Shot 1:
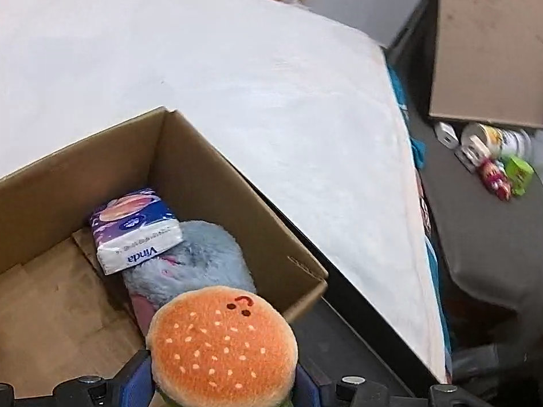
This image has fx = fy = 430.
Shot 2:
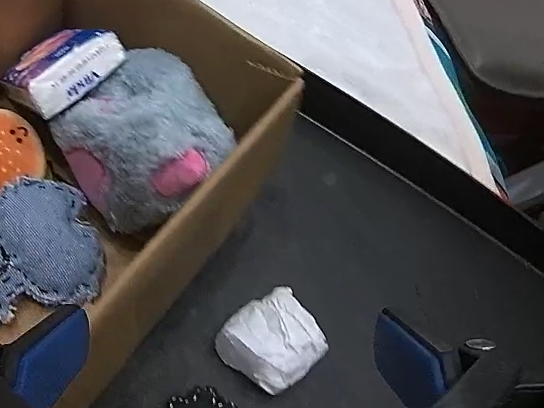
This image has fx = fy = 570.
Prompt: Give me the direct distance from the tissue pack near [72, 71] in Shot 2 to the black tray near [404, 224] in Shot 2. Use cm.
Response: Approximately 21.7 cm.

